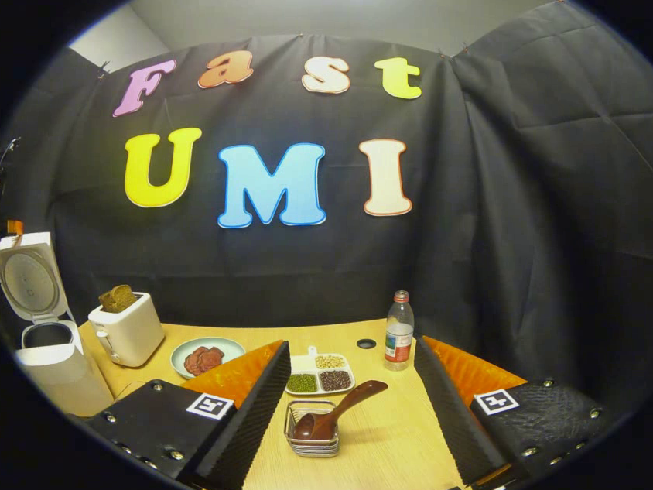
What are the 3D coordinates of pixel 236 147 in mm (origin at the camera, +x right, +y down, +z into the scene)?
(-313, -369, 745)

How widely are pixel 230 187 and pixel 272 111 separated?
1.143ft

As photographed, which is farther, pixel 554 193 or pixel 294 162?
pixel 294 162

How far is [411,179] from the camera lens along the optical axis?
816 mm

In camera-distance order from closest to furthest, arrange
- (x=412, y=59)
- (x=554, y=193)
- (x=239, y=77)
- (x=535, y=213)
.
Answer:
(x=554, y=193)
(x=535, y=213)
(x=239, y=77)
(x=412, y=59)

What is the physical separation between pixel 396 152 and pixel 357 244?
40.2 centimetres

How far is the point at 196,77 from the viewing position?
684 millimetres

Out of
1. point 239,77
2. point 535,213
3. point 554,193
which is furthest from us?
point 239,77

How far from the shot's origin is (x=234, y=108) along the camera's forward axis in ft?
2.404

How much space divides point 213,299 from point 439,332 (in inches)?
31.72

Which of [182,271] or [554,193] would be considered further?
[182,271]

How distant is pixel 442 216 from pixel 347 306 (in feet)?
1.596

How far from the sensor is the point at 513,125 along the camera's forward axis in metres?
0.577

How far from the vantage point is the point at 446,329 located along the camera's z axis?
30.74 inches

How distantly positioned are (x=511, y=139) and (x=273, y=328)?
3.581ft

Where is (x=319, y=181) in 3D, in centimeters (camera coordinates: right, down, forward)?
(-2.6, -23.4, 78.8)

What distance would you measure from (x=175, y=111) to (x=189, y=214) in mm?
475

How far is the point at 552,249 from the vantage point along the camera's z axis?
19.12 inches

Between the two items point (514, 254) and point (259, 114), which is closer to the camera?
point (514, 254)

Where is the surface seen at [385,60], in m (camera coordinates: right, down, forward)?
(0.239, -0.933, 0.792)

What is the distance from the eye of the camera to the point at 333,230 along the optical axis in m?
0.800

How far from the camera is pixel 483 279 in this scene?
0.711m

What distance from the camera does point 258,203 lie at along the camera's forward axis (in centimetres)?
76.9
